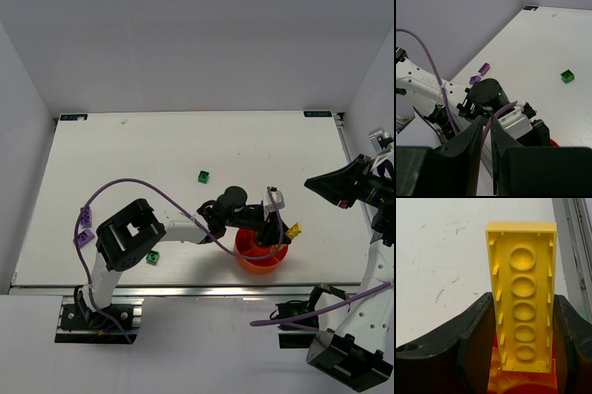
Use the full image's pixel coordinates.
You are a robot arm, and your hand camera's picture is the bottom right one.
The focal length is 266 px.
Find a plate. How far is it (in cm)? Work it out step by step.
Pixel: (520, 301)
Edge pixels: (493, 297), (553, 298)
Apparent size = √((553 - 493)² + (298 - 297)²) = 60 px
Real size ≈ 3.2 cm
Distance = focal length · real size / apparent size = 266 · 3.2 / 60 = 14.2 cm
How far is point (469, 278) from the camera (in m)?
0.28
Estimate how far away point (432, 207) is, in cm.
32.0
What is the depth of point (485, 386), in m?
0.12
